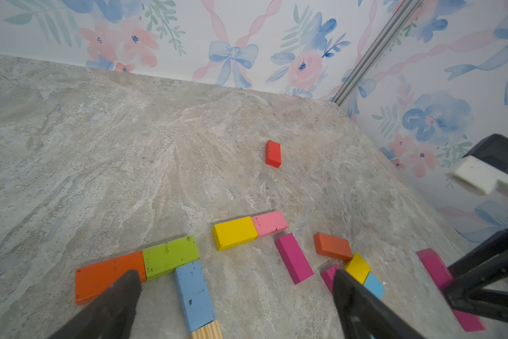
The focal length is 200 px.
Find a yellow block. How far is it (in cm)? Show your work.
Pixel: (234, 232)
Endpoints: (214, 239), (254, 226)
Size in pixels = sqrt((254 - 214)^2 + (239 - 226)^2) = 42 px
Physical size ≈ 5.9 cm
Depth = focal length * physical size / size in pixels = 200 * 5.9 / 42 = 28.1 cm
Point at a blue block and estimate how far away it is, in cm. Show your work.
Pixel: (196, 303)
Endpoints: (180, 299), (208, 292)
Size in pixels = sqrt((208 - 180)^2 + (299 - 292)^2) = 29 px
Physical size ≈ 2.9 cm
Depth = focal length * physical size / size in pixels = 200 * 2.9 / 29 = 20.0 cm
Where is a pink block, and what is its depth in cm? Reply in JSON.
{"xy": [288, 247], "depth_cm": 29.0}
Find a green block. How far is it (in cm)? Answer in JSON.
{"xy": [166, 256], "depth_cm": 22.7}
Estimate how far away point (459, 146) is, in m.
0.520
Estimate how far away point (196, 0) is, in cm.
41.8
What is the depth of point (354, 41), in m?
0.629
